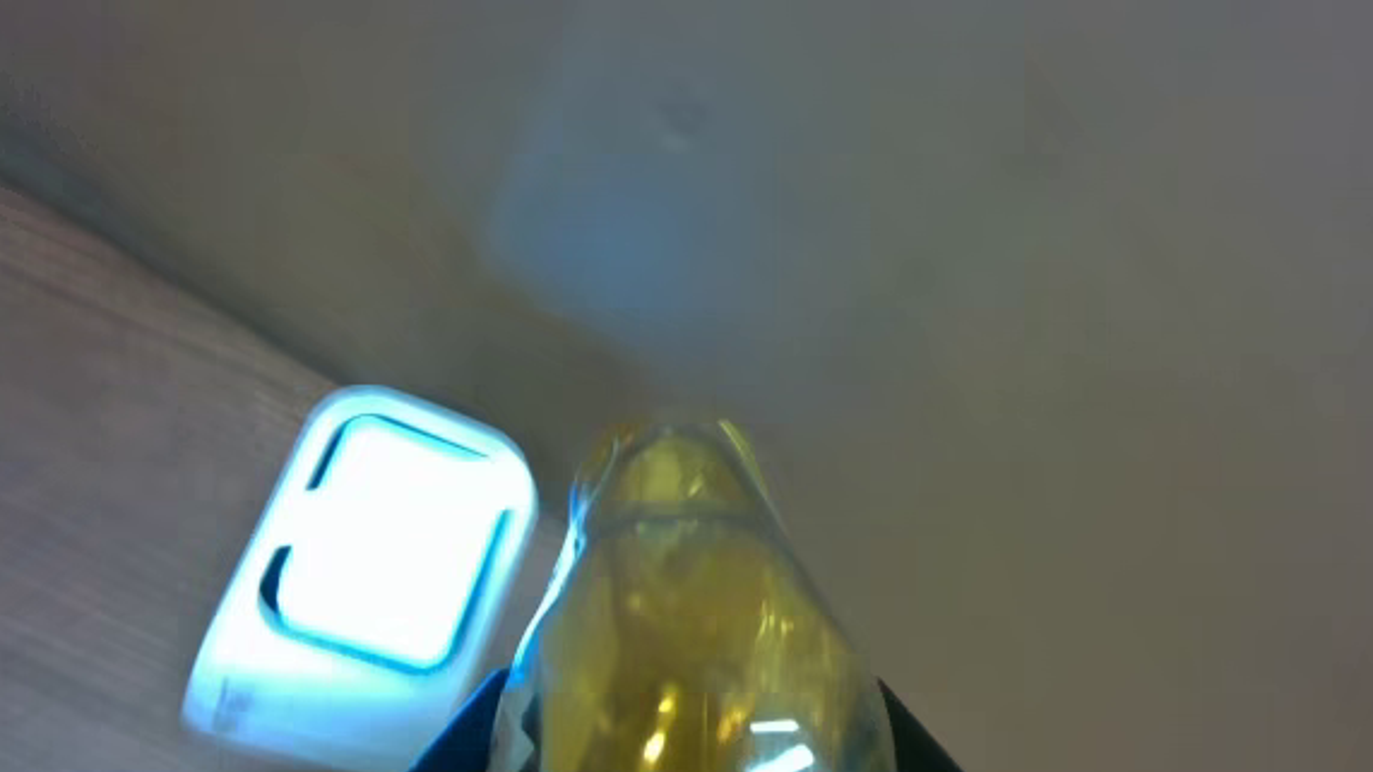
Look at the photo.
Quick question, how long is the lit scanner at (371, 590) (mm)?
about 149 millimeters
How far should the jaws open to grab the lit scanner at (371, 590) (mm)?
about 90 millimeters
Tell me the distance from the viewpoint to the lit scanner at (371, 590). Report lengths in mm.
about 281 millimeters
